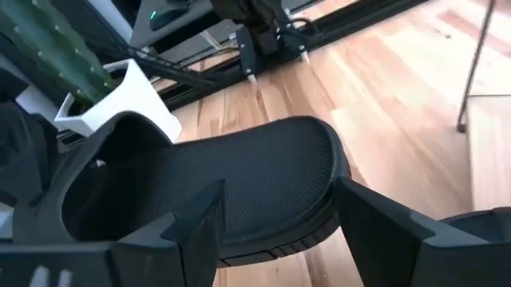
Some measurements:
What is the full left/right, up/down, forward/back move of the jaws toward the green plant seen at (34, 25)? left: 28 centimeters, up: 8 centimeters and forward: 24 centimeters
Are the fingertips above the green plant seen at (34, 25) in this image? no
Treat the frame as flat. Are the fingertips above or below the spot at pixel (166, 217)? above
